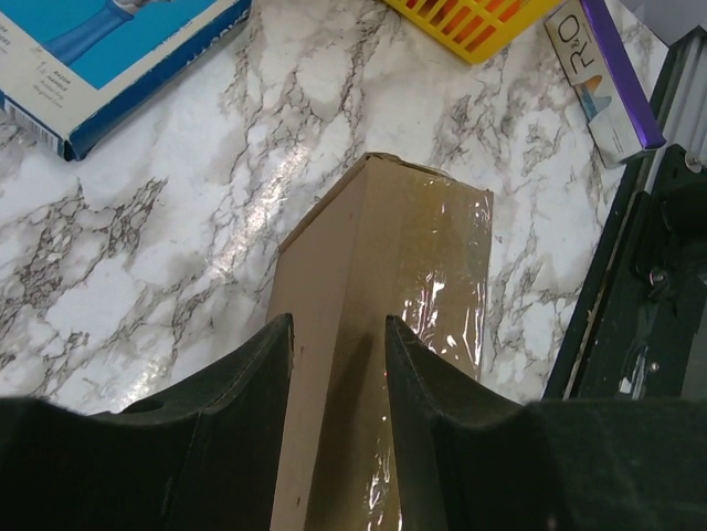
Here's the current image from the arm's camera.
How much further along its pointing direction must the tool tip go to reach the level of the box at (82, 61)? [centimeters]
about 21.8 centimeters
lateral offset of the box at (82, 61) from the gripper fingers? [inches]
left: 7.2 inches
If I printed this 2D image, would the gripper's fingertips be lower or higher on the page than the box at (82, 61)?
lower
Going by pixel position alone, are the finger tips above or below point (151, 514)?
above
